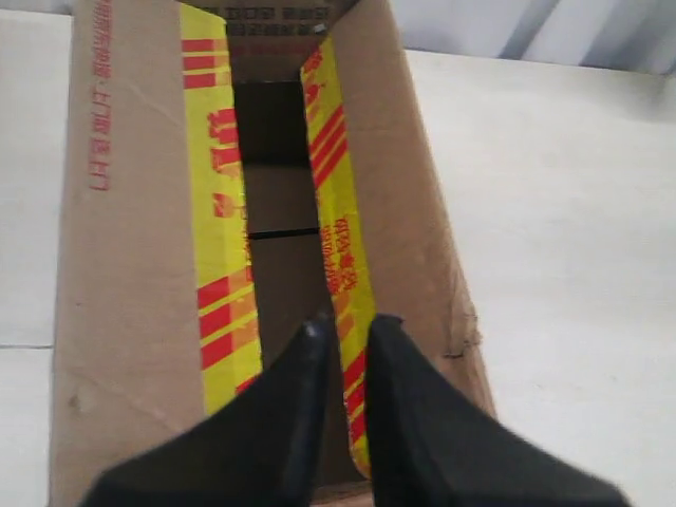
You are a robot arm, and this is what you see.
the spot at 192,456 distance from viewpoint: 6.1 centimetres.
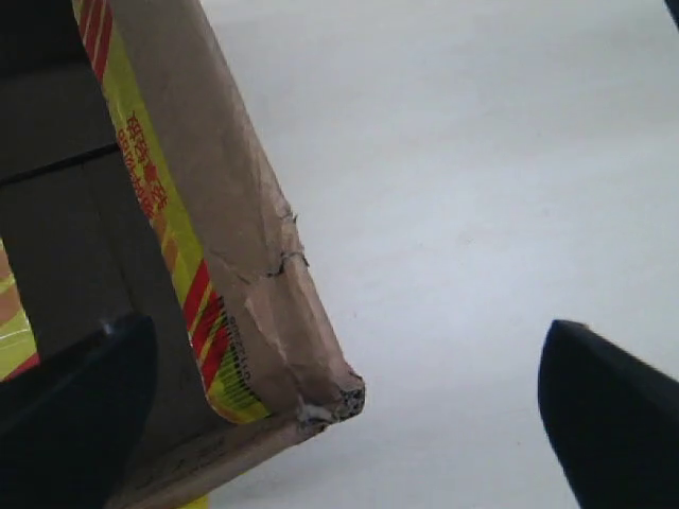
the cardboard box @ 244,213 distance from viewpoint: 19.8 centimetres.
